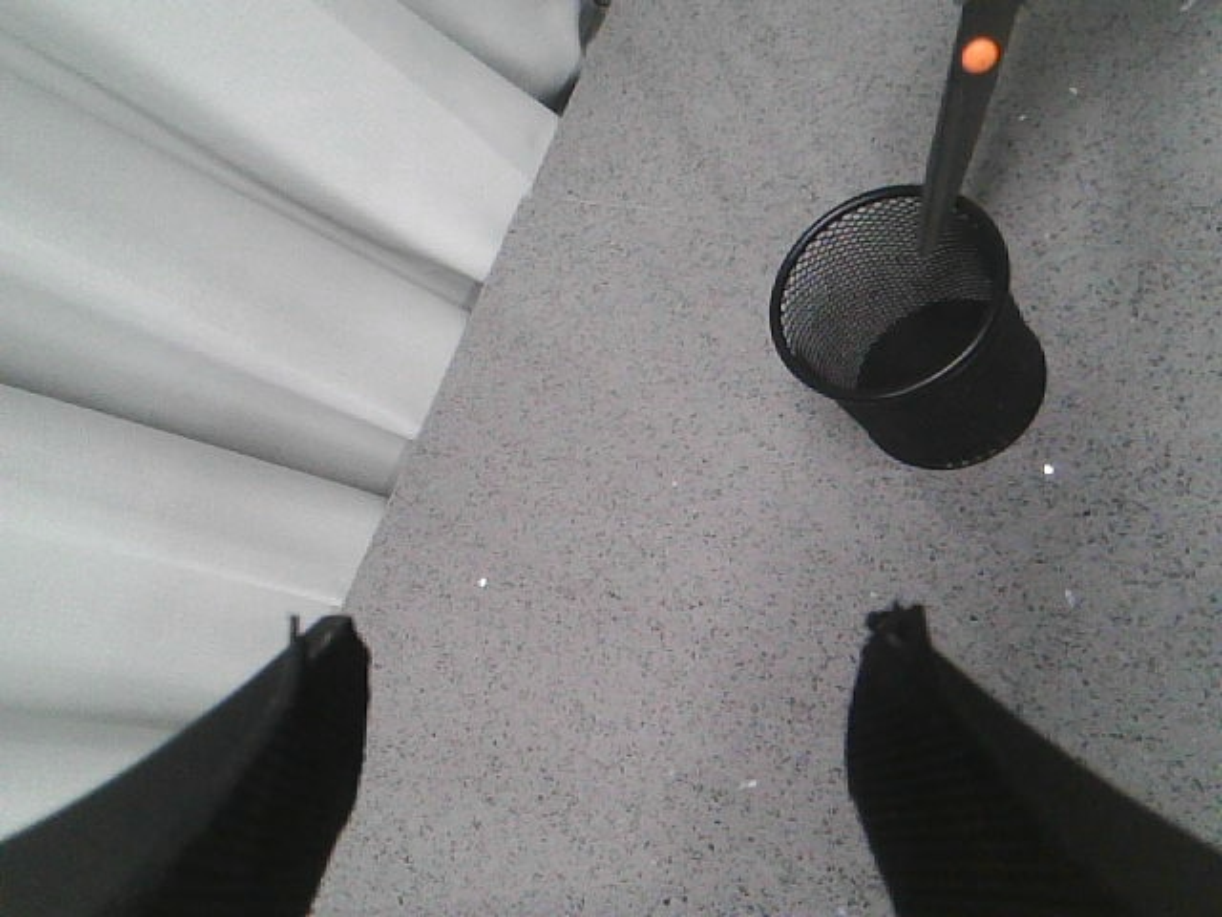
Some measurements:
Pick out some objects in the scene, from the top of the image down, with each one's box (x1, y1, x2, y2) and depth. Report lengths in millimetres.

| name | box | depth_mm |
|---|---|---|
| white curtain | [0, 0, 579, 837] | 495 |
| black mesh pen holder | [771, 185, 1046, 470] | 432 |

